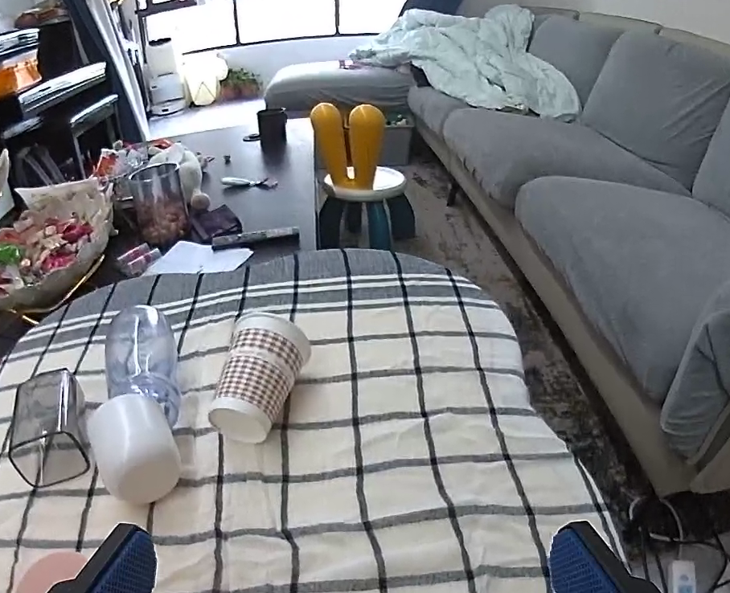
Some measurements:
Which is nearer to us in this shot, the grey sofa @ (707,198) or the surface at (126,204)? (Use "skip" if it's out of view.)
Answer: surface at (126,204)
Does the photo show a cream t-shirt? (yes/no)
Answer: no
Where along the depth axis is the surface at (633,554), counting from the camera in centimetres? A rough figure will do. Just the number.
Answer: 72
